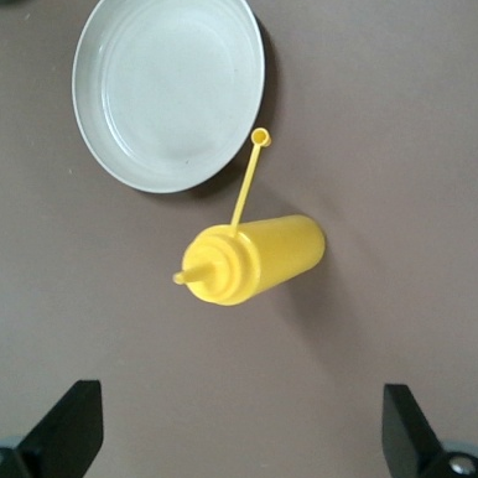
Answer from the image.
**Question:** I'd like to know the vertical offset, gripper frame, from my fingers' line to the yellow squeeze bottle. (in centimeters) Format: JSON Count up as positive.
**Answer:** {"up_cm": 2.4}

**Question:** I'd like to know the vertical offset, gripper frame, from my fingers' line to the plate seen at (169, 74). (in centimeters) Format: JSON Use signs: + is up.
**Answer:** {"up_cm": 15.9}

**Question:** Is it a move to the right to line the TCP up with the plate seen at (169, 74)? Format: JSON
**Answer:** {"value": false}

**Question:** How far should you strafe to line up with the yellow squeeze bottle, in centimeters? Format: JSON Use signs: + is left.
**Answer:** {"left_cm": 1.3}

